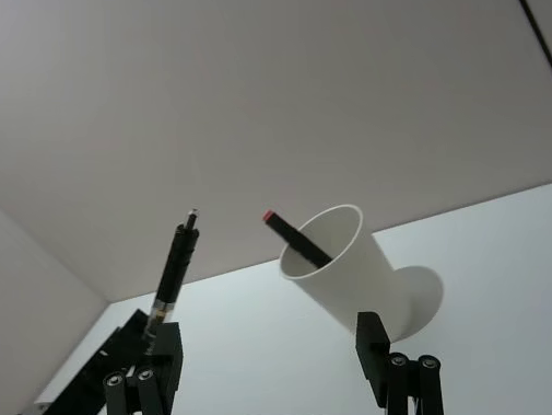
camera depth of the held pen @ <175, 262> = 22 cm
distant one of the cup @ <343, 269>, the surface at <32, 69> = the surface at <32, 69>
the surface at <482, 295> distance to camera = 38 cm
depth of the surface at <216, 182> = 59 cm
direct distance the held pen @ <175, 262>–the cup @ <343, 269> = 17 cm
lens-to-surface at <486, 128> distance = 41 cm
